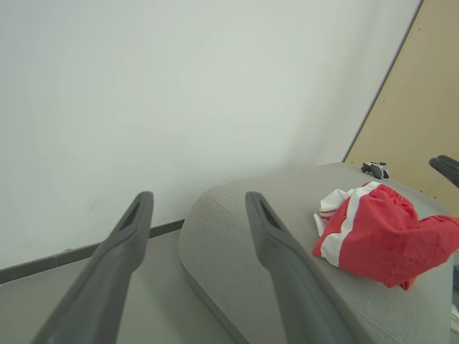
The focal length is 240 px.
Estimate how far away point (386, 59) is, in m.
1.625
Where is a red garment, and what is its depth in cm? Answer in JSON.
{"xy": [394, 245], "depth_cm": 35.7}
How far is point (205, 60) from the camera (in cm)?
71.8
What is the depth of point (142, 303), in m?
0.665
